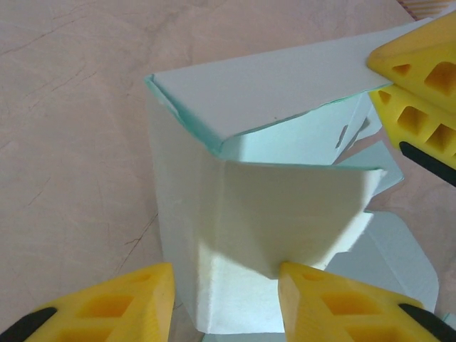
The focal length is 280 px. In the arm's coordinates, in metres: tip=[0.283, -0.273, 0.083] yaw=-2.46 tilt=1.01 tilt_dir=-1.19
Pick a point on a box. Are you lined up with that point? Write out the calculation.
Box: at (271, 206)
Going straight down, the gripper lands at: (226, 277)
Gap right in the image ≈ -0.001 m
Gap up in the image ≈ 0.014 m
Image right, in the arm's axes = (cos(yaw), sin(yaw)) = (cos(-2.46), sin(-2.46)) = (-0.777, -0.630)
Image up, in the arm's axes = (-sin(yaw), cos(yaw)) = (0.630, -0.777)
Move = gap right * image right + gap up * image up = -0.001 * (-0.777, -0.630) + 0.014 * (0.630, -0.777) = (0.010, -0.010) m
Goal = tip + move = (0.283, -0.273) + (0.010, -0.010) = (0.293, -0.283) m
Length of the move = sqrt(0.010^2 + (-0.010)^2) = 0.014 m
Lined up (within 0.02 m)? 0.014 < 0.02, so yes
